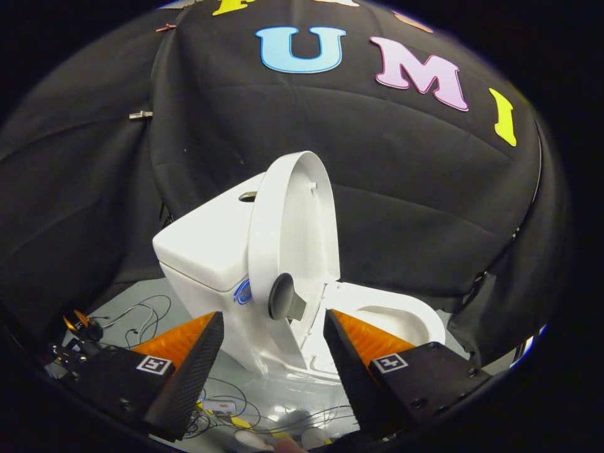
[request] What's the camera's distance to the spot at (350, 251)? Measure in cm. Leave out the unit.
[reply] 93.6
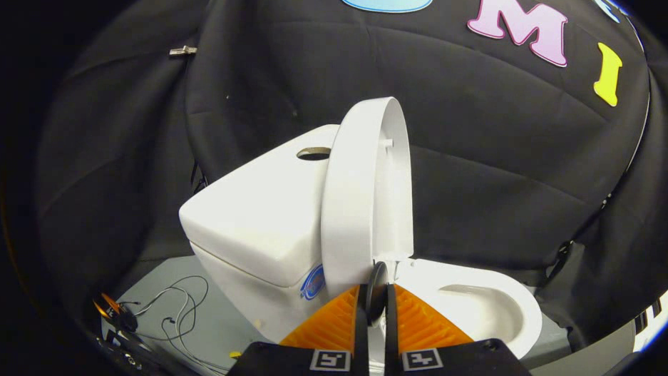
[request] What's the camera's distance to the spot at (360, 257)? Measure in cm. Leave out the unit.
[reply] 13.8
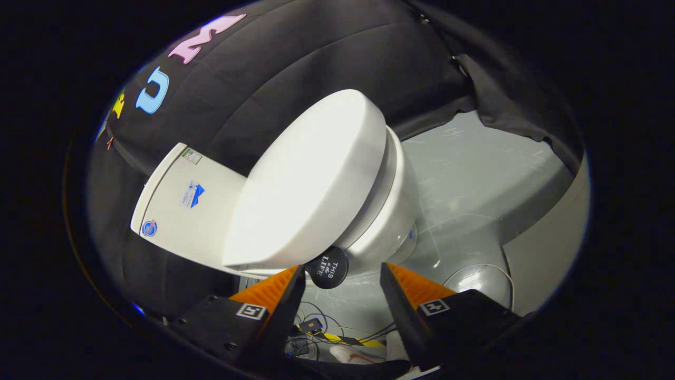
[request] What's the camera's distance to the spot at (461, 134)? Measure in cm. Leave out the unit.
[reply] 64.1
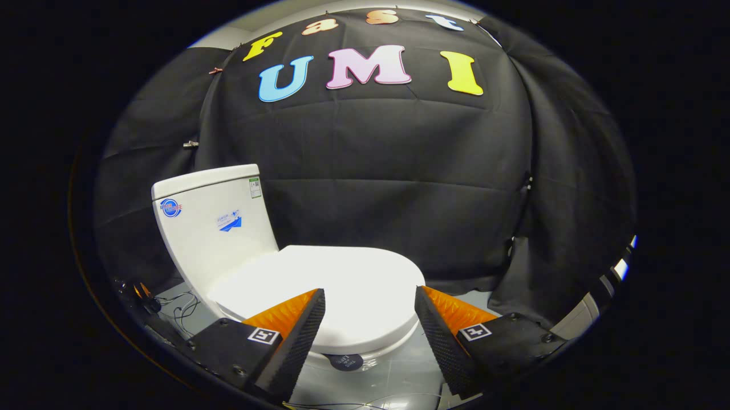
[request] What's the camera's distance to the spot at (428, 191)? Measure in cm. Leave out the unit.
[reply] 71.5
